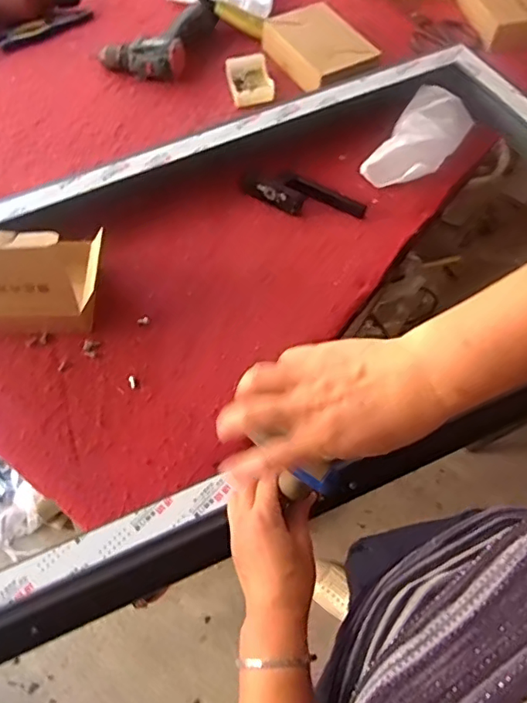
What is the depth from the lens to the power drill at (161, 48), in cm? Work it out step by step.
Edge pixels: (108, 70), (217, 17)
Actual size across the view ≈ 21.6 cm
Size in the image = √((217 - 108)² + (70 - 17)²) = 121 px
Focal length ≈ 550 px
Distance from the camera = focal length · actual size / size in the image = 550 · 21.6 / 121 = 98.2 cm
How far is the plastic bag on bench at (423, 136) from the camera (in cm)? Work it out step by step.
Edge pixels: (451, 92), (378, 189)
Actual size across the view ≈ 18.0 cm
Size in the image = √((451 - 378)² + (189 - 92)²) = 121 px
Distance from the camera = focal length · actual size / size in the image = 550 · 18.0 / 121 = 81.8 cm
